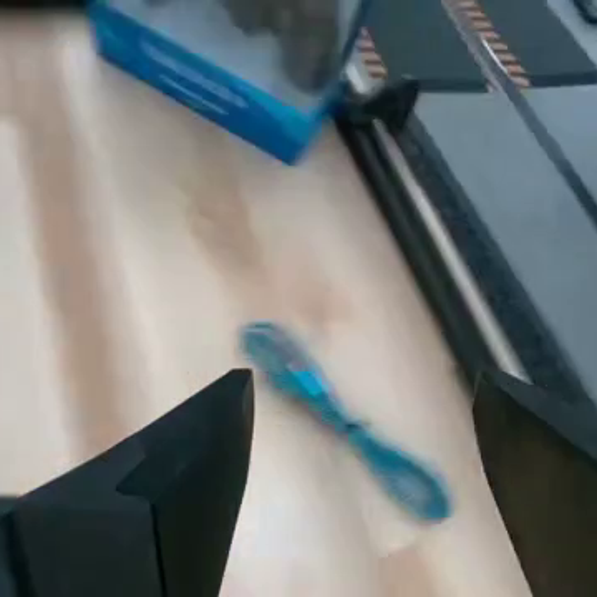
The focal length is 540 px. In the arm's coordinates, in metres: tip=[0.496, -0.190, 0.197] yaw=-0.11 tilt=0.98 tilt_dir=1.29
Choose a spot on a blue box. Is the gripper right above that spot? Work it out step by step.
Blue box: pixel (251, 72)
Spot straight below the gripper: (246, 548)
Error right in the image ≈ -0.027 m
Error up in the image ≈ 0.277 m
Image right, in the arm's axes = (cos(yaw), sin(yaw)) = (cos(-0.11), sin(-0.11)) = (0.994, -0.110)
Image up, in the arm's axes = (-sin(yaw), cos(yaw)) = (0.110, 0.994)
Move = error right · image right + error up · image up = -0.027 · (0.994, -0.110) + 0.277 · (0.110, 0.994) = (0.004, 0.278) m
Target = tip + move = (0.496, -0.190) + (0.004, 0.278) = (0.500, 0.088) m
Length of the move = √(0.004² + 0.278²) = 0.278 m
Lined up (within 0.02 m)? 0.278 ≥ 0.02, so no
